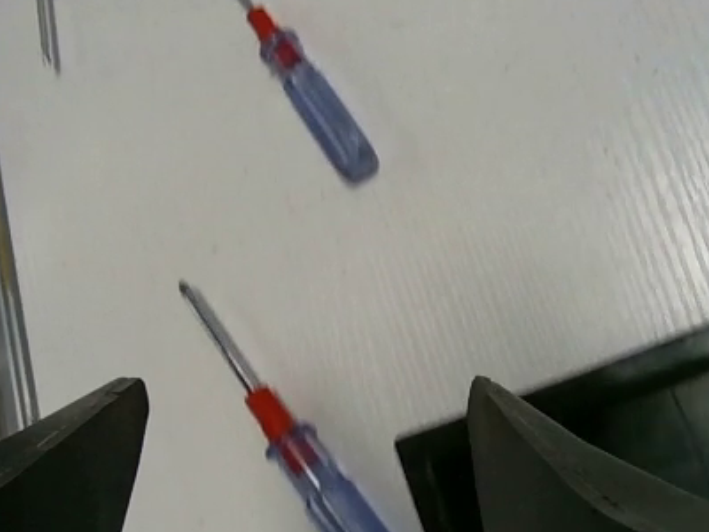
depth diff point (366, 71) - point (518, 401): 199 mm
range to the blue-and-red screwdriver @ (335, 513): 280 mm
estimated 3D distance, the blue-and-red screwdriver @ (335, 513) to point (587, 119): 189 mm
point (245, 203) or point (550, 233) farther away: Point (245, 203)
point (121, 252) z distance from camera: 369 mm
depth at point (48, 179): 400 mm
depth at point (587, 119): 283 mm
